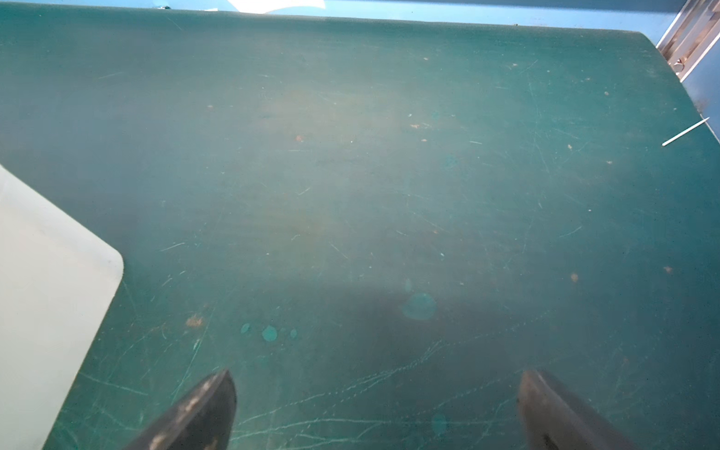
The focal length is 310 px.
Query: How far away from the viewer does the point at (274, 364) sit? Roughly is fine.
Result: Its depth is about 17 centimetres.
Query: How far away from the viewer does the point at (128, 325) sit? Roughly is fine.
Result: Its depth is about 18 centimetres.
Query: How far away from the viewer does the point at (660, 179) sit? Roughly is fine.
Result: Its depth is about 23 centimetres.
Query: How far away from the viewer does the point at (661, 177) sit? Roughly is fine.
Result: Its depth is about 23 centimetres.
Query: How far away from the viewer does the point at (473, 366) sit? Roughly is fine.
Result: Its depth is about 16 centimetres.
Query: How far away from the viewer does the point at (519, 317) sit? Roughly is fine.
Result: Its depth is about 18 centimetres.
